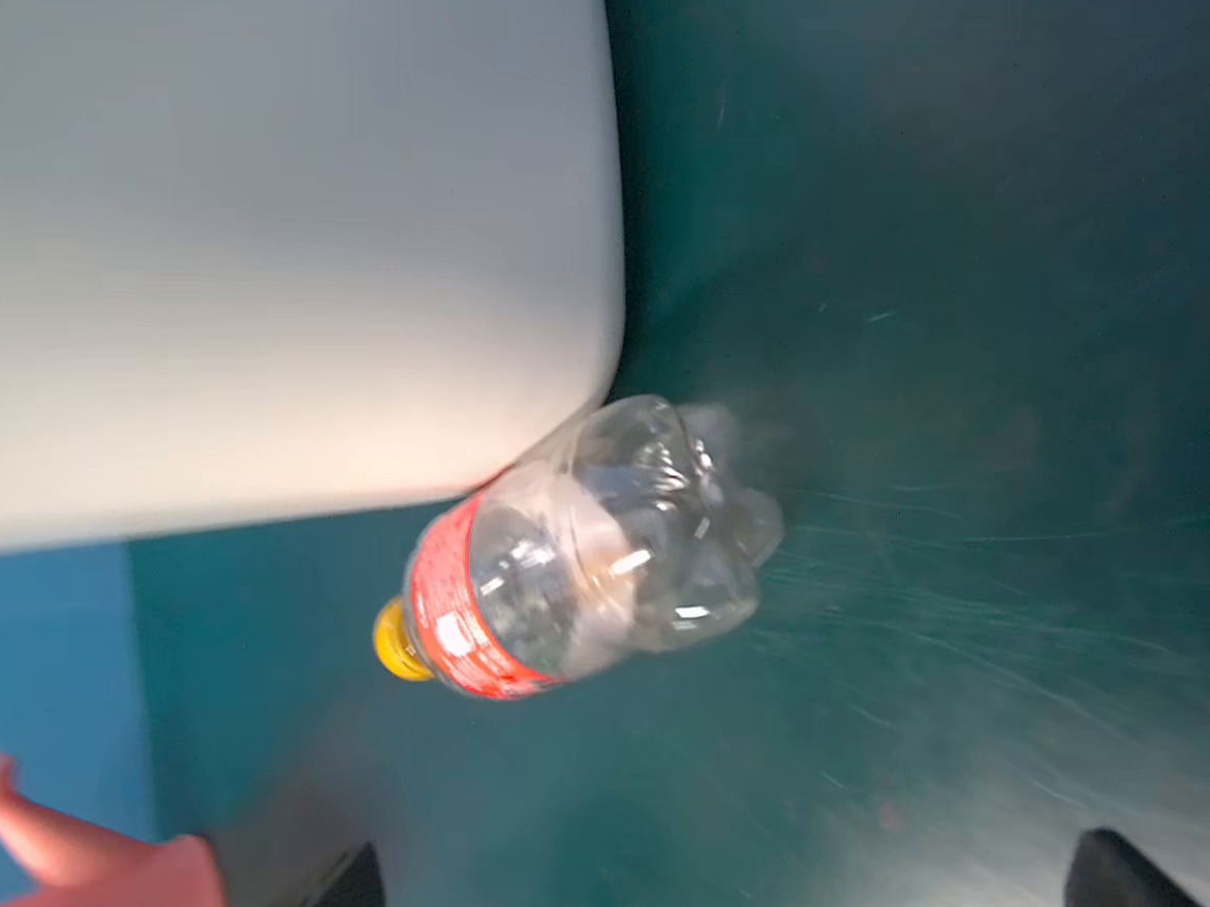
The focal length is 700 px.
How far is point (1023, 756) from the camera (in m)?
0.16
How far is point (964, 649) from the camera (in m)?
0.17
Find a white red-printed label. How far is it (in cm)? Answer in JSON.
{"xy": [453, 633], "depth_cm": 19.0}
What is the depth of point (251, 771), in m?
0.42
